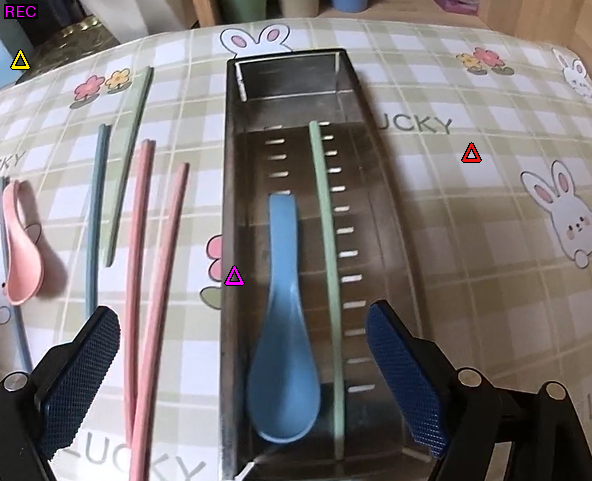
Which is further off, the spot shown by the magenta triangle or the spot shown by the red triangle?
spot shown by the red triangle
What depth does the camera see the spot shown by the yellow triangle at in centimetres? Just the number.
37.7
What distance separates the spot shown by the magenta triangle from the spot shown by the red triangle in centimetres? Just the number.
21.0
